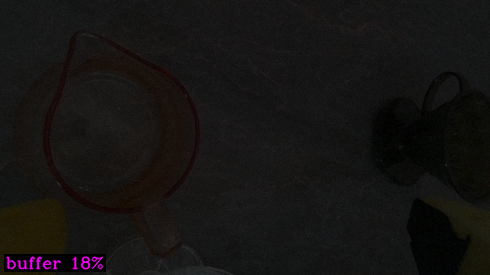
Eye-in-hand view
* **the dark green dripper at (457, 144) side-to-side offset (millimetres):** right 233
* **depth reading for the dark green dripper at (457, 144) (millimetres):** 362
